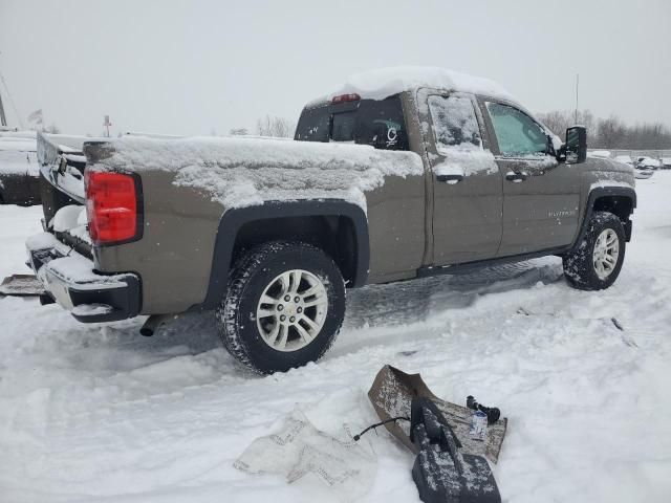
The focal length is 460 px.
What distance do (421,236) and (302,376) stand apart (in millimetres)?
1283

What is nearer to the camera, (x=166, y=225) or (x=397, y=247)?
(x=166, y=225)

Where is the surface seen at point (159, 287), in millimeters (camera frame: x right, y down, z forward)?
(-905, 186, 2373)

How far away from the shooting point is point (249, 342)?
2635mm

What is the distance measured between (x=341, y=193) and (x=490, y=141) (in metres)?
1.60

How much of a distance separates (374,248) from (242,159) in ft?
3.47

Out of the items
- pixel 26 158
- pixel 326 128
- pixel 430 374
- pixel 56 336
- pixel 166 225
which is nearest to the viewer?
pixel 166 225

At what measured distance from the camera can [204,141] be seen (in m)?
2.40

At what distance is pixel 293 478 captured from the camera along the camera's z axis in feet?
5.90

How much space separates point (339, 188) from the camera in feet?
9.29

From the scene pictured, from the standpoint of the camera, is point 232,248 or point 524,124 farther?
point 524,124

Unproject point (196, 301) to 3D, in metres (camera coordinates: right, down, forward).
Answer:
(-0.76, 0.27, 2.51)

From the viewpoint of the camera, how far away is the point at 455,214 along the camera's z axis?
342 cm

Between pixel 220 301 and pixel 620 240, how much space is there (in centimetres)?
428

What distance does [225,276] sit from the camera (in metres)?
2.56

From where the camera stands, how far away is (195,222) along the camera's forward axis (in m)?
2.39

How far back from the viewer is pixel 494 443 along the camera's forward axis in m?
2.05

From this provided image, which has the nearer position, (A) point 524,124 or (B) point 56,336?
(B) point 56,336

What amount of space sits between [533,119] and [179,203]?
3294mm

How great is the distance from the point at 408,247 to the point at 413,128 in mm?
864

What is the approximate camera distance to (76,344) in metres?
3.22

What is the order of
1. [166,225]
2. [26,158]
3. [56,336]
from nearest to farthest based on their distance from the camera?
[166,225]
[56,336]
[26,158]

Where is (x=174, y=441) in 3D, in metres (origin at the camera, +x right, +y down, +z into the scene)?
(-0.74, 0.88, 2.13)
